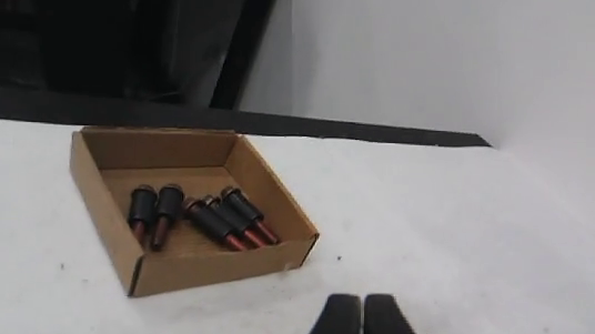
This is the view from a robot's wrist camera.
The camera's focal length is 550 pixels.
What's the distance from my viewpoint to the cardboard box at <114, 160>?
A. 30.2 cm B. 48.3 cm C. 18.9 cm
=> B
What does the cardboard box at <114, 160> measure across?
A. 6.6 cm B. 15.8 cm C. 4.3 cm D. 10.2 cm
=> B
